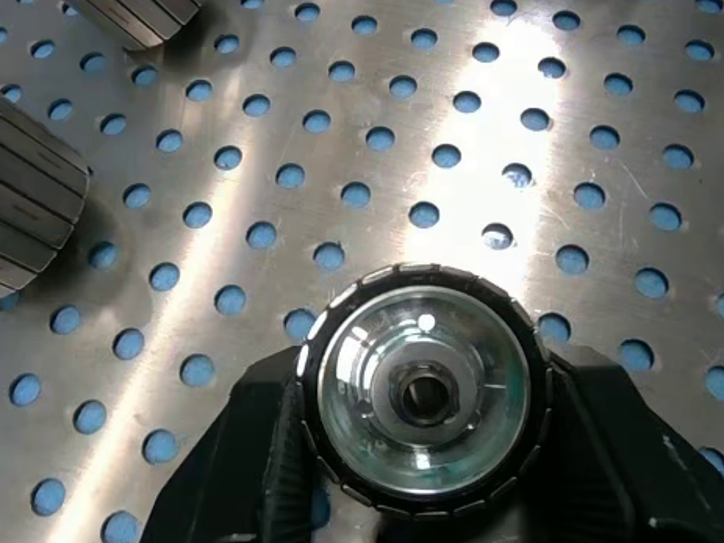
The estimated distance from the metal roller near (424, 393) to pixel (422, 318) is 0.013 m.
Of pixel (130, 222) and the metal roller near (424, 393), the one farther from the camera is pixel (130, 222).
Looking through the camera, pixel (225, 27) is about 0.150 m away.
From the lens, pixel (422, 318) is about 0.101 m away.
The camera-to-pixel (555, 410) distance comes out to 0.097 m.
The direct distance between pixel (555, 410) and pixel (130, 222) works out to 0.092 m.
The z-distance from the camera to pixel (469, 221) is 0.121 m.
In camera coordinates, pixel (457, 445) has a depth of 0.094 m.
